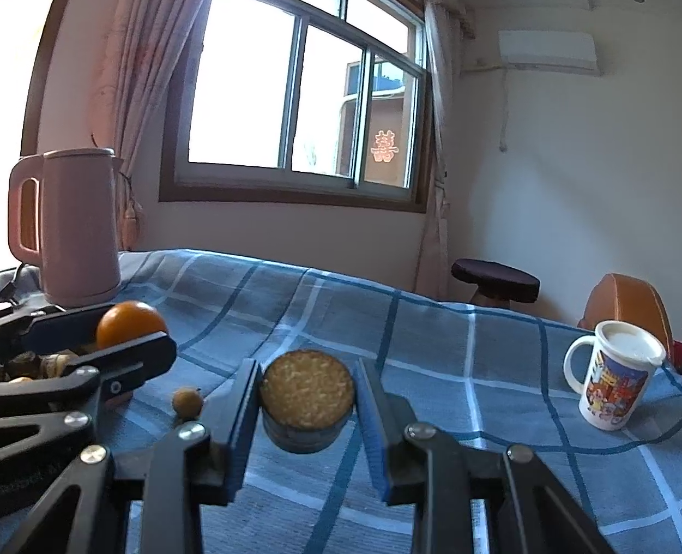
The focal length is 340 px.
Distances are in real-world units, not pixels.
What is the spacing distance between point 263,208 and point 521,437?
135.8cm

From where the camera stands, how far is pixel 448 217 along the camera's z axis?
2.584m

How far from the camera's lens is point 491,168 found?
2.280 meters

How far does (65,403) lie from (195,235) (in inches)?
49.90

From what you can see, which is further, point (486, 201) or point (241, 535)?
point (486, 201)

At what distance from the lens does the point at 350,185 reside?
1.910 m

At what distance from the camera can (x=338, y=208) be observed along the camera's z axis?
176.9 cm

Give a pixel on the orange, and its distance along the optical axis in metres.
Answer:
(130,322), 0.124 metres

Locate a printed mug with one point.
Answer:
[611,381]

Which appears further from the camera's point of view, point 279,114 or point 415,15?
point 415,15

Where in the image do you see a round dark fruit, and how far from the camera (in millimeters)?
(307, 392), 107 millimeters

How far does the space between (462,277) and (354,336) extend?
1.779m

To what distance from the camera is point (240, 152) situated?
1375mm

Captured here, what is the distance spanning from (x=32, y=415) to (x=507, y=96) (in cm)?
281.0

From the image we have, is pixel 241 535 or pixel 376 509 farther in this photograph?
pixel 376 509

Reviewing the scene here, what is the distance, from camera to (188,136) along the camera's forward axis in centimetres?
110.9

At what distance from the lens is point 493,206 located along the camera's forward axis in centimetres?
231.6

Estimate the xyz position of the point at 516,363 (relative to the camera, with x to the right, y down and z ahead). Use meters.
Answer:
(0.212, 0.101, 0.351)

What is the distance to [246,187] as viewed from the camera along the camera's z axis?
1334mm

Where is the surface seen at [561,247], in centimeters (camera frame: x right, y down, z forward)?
(156.7, -21.3, 197.3)
